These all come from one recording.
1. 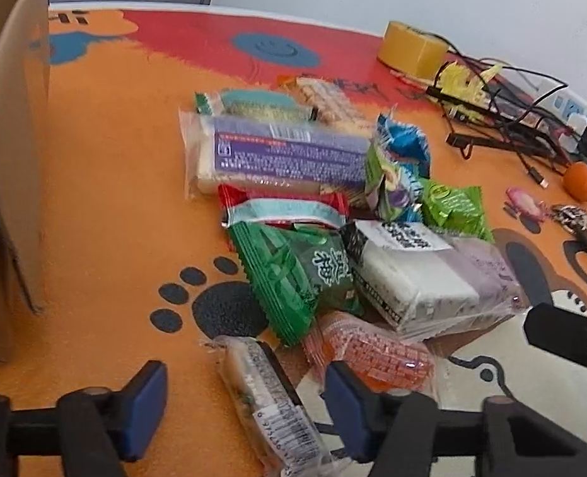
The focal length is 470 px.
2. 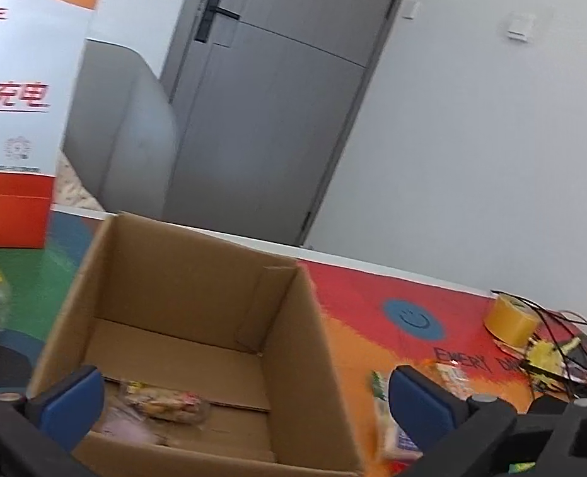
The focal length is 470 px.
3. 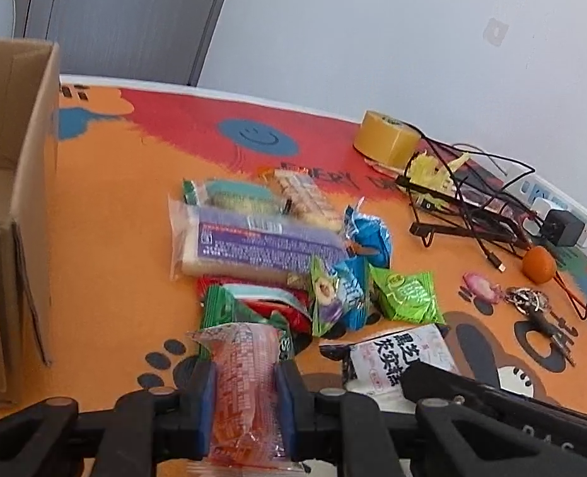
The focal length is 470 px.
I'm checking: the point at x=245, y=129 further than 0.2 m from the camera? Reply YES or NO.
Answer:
YES
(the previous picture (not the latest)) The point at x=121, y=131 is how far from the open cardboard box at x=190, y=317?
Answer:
about 0.672 m
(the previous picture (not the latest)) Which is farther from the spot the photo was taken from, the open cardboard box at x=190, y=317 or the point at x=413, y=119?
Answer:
the point at x=413, y=119
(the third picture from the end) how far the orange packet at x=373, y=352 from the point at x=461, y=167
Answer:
about 0.256 m
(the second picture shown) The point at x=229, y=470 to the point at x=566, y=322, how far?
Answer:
about 0.906 m
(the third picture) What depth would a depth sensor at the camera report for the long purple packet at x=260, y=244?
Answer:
about 0.289 m
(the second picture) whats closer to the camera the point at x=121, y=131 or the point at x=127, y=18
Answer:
the point at x=121, y=131
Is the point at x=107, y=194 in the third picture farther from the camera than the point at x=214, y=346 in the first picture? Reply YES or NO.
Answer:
YES
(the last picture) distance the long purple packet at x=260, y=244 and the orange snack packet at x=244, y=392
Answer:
about 0.164 m
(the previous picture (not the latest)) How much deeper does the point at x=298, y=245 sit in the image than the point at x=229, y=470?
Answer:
about 2.150 m
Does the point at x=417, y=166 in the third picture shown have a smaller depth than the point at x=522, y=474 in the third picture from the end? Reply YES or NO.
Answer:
NO
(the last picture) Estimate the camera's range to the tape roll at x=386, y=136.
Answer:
about 0.574 m
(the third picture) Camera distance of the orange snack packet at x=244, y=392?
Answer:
about 0.130 m
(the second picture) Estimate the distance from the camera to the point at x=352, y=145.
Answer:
about 2.062 m
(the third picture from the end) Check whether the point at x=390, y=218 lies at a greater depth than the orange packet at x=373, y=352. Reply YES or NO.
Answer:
YES
